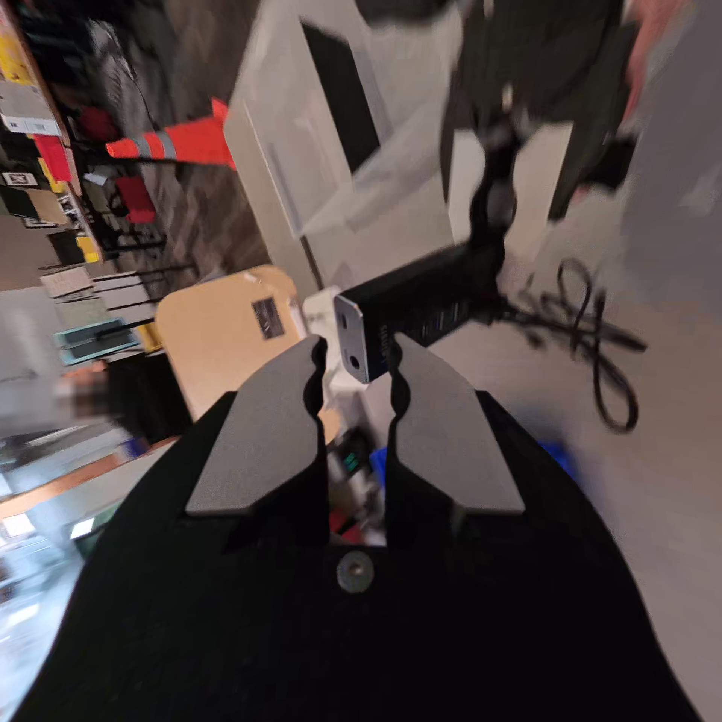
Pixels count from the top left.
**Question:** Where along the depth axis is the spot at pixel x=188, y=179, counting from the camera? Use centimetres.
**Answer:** Around 264.5 centimetres

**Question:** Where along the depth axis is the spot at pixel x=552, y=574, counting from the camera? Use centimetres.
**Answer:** Around 5.2 centimetres

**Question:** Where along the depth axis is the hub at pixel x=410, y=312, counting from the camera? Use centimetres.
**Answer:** Around 16.2 centimetres

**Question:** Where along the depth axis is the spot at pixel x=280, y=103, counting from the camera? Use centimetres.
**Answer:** Around 48.1 centimetres

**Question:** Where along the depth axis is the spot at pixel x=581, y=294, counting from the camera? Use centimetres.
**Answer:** Around 32.4 centimetres

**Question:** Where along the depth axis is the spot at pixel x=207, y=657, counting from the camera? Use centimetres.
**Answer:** Around 4.1 centimetres

